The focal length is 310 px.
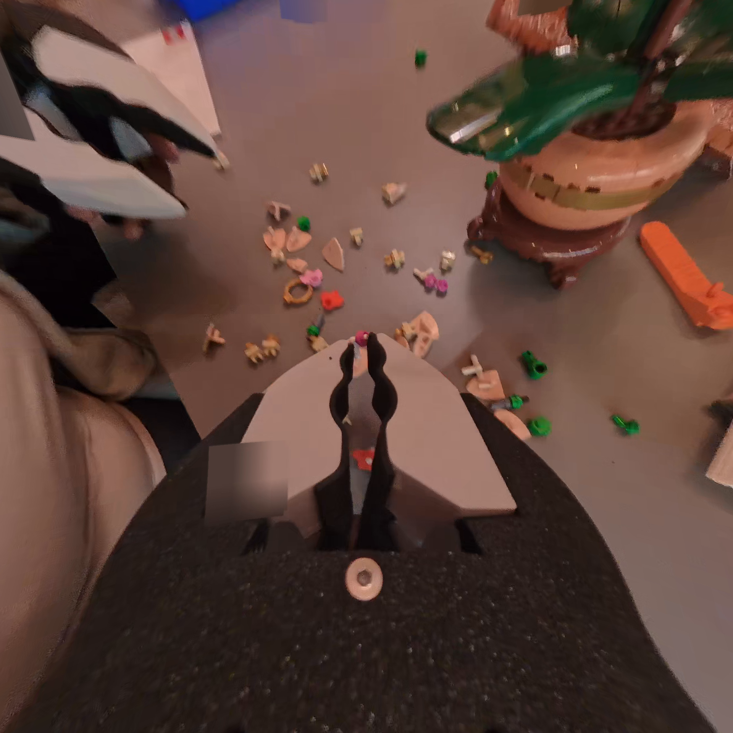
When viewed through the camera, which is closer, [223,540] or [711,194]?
[223,540]

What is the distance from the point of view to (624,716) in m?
0.037

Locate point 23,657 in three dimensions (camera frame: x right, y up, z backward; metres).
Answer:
(-0.139, -0.118, -0.124)

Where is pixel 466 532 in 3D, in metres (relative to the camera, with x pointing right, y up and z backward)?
(0.020, -0.033, -0.060)

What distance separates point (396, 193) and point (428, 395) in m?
0.183

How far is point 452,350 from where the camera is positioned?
7.11 inches

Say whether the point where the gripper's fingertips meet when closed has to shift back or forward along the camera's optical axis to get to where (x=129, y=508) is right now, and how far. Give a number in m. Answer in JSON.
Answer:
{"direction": "forward", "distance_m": 0.053}

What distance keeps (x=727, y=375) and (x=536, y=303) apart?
0.318 feet

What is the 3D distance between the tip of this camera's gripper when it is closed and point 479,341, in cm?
7.8

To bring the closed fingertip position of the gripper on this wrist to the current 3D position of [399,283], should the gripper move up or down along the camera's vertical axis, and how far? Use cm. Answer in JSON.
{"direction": "up", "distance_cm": 4.4}

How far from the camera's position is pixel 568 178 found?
130 mm

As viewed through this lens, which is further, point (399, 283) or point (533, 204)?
point (399, 283)

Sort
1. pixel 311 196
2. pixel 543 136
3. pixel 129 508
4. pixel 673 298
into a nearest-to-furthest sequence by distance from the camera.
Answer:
pixel 543 136, pixel 673 298, pixel 129 508, pixel 311 196

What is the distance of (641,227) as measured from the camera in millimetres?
192

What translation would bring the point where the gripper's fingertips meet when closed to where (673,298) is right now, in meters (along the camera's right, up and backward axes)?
(0.175, 0.028, -0.031)

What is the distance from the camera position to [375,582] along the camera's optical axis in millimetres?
50

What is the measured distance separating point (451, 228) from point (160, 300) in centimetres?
21.1

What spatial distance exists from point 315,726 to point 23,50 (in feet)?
0.910

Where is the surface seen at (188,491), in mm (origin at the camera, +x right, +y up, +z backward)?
(-38, -27, -66)

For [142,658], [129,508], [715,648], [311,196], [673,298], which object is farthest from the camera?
[311,196]

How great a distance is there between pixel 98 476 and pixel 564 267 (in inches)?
12.15

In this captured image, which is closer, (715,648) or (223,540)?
(223,540)

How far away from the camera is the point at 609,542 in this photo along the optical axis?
0.139 meters

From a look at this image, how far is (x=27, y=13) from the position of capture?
0.494 feet

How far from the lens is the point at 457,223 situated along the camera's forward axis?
0.211 meters

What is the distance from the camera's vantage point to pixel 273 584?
0.049 metres

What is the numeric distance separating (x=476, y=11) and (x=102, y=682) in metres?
0.473
